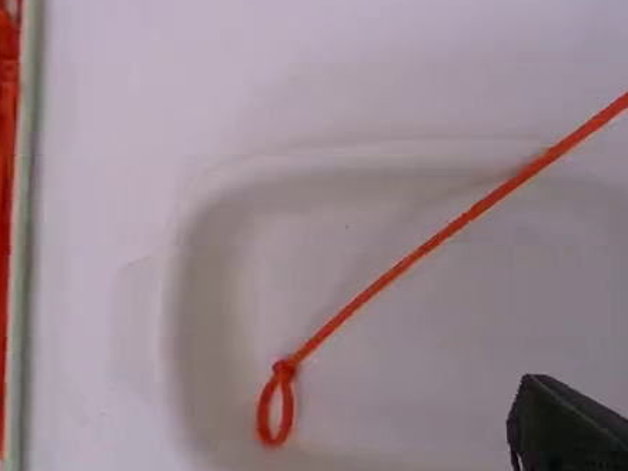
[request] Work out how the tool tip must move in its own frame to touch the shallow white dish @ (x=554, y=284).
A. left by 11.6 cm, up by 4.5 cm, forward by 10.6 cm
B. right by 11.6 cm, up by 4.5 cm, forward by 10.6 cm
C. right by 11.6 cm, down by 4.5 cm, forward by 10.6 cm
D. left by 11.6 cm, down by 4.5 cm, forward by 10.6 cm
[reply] C.
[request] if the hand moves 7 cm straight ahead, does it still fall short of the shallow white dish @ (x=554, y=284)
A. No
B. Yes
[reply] B.
